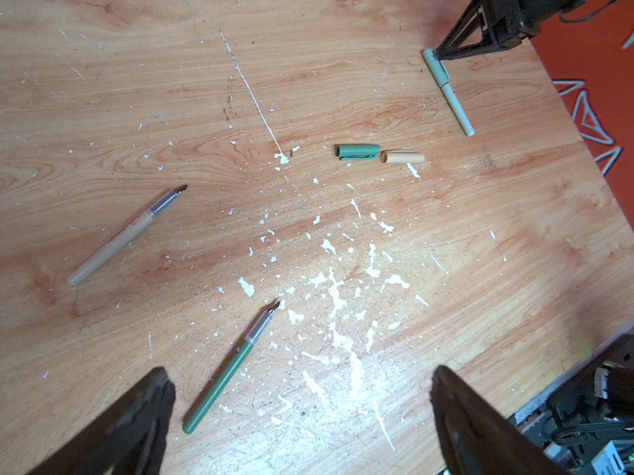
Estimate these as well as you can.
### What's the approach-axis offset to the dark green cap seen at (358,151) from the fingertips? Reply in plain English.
10.5 inches more.

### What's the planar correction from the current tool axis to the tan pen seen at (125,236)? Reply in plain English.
The alignment correction needed for the tan pen seen at (125,236) in the gripper's frame is 6.0 inches left and 1.0 inches down.

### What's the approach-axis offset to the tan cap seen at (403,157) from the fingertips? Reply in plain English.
11.1 inches more.

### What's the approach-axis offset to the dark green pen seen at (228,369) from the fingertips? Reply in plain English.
3.7 inches more.

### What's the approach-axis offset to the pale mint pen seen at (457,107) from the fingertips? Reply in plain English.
14.5 inches more.

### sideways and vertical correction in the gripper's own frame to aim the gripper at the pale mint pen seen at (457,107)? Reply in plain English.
It's 9.4 inches right and 2.4 inches up in the gripper's frame.

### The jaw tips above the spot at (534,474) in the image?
Yes.

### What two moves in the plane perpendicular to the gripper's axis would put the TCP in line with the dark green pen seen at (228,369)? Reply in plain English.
Shift 2.3 inches left and 4.7 inches down.

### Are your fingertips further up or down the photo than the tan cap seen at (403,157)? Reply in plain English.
The fingertips are further down in the photo.

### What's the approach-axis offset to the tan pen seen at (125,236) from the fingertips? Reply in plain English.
5.8 inches more.

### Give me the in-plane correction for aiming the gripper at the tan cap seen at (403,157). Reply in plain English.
Jog 5.4 inches right and 0.4 inches up.

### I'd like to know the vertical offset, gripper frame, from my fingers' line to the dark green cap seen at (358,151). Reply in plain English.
Should be 0.9 inches up.

